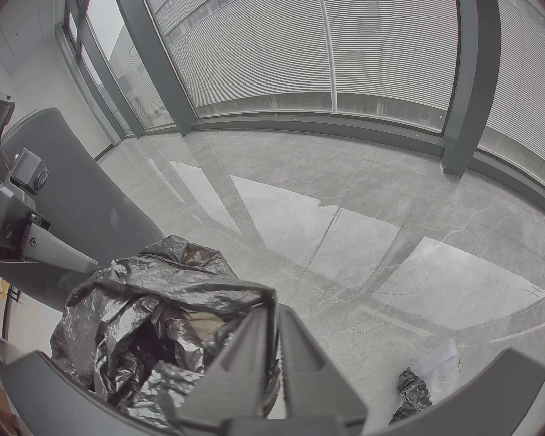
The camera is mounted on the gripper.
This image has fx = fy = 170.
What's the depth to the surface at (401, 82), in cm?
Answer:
The depth of the surface at (401, 82) is 38.0 centimeters.
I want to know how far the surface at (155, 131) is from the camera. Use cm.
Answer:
From where the picture was taken, the surface at (155, 131) is about 154.5 centimeters away.
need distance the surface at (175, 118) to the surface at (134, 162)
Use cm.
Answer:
A string stretched from the surface at (175, 118) to the surface at (134, 162) would measure 53.9 centimeters.
